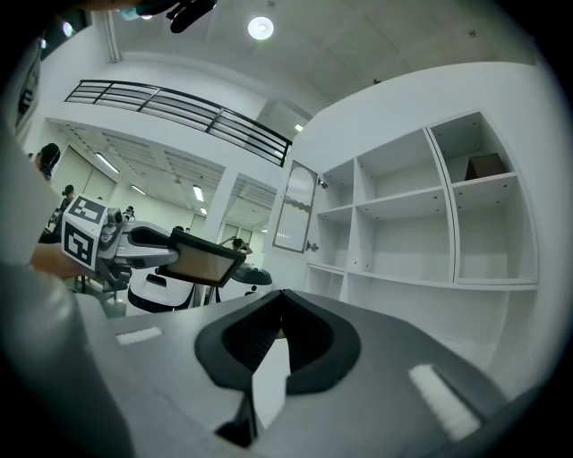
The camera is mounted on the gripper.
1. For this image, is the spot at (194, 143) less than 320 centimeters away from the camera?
Yes
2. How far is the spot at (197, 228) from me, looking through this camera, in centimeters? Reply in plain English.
The distance between the lens and the spot at (197, 228) is 423.5 centimeters.
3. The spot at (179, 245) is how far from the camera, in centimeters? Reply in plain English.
The spot at (179, 245) appears at a camera distance of 18.8 centimeters.
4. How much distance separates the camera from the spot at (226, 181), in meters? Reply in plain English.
The spot at (226, 181) sits 2.075 meters from the camera.
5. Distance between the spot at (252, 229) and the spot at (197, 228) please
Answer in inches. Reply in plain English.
Measured point to point, the spot at (252, 229) and the spot at (197, 228) are 81.7 inches apart.
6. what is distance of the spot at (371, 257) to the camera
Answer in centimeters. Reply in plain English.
From the lens, the spot at (371, 257) is about 69.5 centimeters away.
